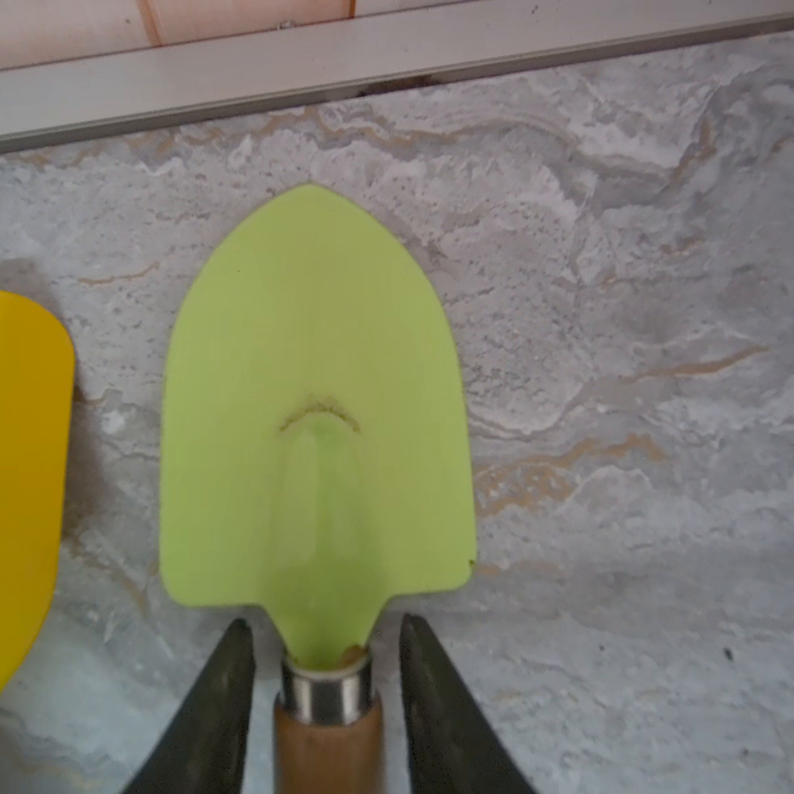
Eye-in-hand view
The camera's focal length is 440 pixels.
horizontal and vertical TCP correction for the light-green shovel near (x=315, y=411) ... left 0.4 centimetres / up 4.1 centimetres
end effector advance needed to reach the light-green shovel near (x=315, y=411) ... 2.3 centimetres
